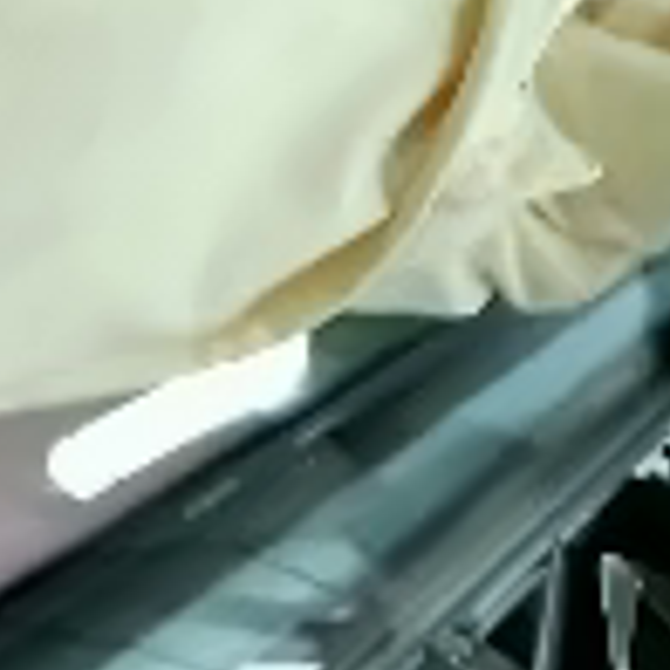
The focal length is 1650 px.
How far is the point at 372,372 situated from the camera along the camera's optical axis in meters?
0.609

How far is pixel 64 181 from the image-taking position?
35.8cm

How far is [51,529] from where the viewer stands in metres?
0.461

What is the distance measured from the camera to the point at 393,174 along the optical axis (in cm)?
43.4

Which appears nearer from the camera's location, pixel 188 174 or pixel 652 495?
pixel 188 174

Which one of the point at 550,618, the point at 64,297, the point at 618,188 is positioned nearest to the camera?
the point at 64,297

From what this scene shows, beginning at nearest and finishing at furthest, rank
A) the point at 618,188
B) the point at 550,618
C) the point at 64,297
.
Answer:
the point at 64,297 < the point at 618,188 < the point at 550,618

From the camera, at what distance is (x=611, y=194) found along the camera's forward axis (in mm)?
552

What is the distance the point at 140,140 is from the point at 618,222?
234 mm

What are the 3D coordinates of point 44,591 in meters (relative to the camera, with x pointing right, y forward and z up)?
(-0.083, 0.463, -0.073)

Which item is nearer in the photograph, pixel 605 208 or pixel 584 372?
pixel 605 208

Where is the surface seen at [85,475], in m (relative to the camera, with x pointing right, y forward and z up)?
(-0.072, 0.469, -0.040)

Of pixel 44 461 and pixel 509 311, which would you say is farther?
pixel 509 311

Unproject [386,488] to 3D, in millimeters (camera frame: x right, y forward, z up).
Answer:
(19, 619, -58)

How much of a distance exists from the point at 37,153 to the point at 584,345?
0.453 m

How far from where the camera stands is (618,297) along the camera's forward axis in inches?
30.95

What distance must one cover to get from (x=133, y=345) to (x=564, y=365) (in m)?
0.380

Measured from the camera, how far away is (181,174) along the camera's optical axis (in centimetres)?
37.9

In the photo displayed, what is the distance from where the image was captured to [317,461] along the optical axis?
1.894 feet

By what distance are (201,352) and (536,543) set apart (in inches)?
13.46

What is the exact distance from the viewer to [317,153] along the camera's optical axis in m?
0.406

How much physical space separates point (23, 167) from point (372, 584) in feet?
1.065

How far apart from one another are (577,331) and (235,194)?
0.382 metres
